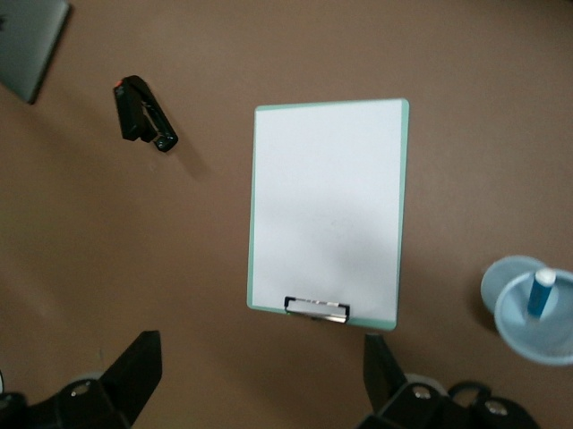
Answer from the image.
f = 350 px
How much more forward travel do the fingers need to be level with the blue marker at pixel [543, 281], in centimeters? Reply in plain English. The approach-axis offset between the TCP and the blue marker at pixel [543, 281] is 13.6 cm.
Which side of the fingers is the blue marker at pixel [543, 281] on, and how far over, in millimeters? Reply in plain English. The arm's lateral step to align the jaws with the blue marker at pixel [543, 281] is 238 mm to the right.
